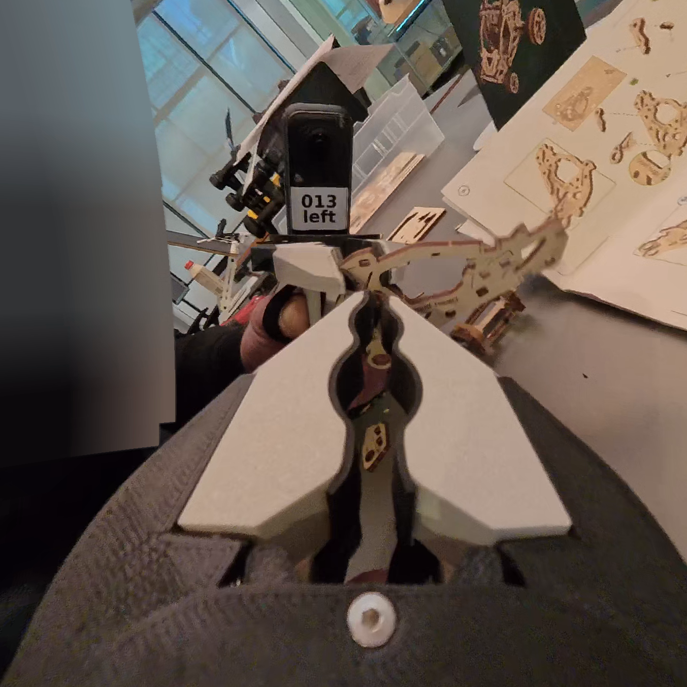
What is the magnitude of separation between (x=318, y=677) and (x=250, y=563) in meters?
0.019

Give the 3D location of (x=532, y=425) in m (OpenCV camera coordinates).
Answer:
(0.038, 0.016, 0.080)

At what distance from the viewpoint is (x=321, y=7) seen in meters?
4.756

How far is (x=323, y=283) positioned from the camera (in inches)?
6.19

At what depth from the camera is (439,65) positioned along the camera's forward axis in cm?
468.4

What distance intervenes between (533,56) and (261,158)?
0.669 metres

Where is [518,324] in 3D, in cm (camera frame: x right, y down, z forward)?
(9.8, -1.1, 22.0)

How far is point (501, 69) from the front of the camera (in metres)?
0.306

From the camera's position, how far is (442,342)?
0.105 meters

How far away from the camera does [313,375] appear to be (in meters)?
0.095

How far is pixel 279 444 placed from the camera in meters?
0.079

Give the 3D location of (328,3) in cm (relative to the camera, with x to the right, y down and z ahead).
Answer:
(-16.0, -412.2, 489.6)

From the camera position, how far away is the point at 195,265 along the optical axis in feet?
5.371

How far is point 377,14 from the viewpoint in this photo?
4797 mm

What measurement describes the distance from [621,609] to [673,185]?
0.697 feet

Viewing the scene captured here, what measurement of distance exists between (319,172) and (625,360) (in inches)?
8.33

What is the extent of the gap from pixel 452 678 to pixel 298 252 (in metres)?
0.162
